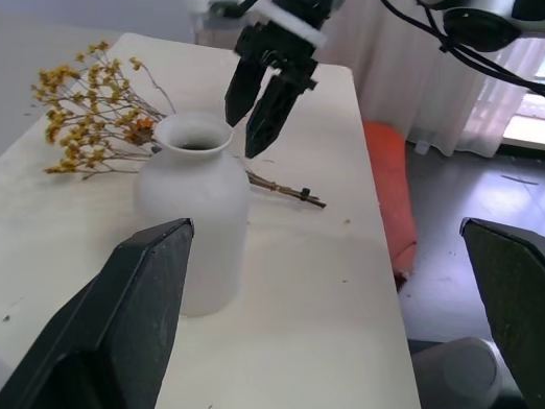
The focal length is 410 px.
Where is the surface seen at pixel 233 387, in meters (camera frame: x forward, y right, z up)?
(0.271, -0.026, -0.121)

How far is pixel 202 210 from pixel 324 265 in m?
0.150

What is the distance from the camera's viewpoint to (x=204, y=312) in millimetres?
306

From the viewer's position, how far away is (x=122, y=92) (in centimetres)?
40.6

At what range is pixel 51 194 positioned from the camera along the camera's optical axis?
0.390 meters

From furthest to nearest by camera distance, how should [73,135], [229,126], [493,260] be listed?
[73,135]
[229,126]
[493,260]

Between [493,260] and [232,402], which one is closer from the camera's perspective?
[493,260]

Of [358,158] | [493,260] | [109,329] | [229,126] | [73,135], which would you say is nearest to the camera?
[109,329]

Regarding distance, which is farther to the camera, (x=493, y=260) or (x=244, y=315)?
(x=244, y=315)

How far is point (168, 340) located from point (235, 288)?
0.234 meters

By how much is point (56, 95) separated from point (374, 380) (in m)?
0.368

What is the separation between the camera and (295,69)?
34.0cm

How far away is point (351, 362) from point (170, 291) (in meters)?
0.238

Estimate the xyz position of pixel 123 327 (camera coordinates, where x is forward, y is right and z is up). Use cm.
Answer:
(6.6, -2.4, -1.9)

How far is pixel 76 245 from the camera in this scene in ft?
1.137

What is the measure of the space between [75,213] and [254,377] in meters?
0.219

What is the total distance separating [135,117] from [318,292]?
0.792ft

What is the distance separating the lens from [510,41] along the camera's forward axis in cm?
34.6

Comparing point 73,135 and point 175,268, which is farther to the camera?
point 73,135

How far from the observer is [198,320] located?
306 mm

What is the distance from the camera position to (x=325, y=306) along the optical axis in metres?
0.326

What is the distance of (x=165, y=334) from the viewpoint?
0.083m

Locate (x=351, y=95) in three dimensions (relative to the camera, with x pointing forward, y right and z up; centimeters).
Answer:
(62.3, 12.0, 16.7)
